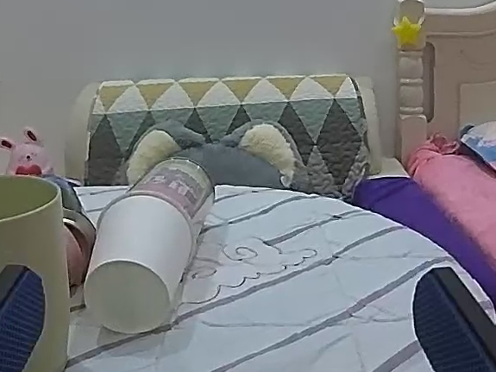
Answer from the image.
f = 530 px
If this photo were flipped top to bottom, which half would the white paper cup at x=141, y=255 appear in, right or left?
Left
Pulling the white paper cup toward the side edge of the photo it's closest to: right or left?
Left
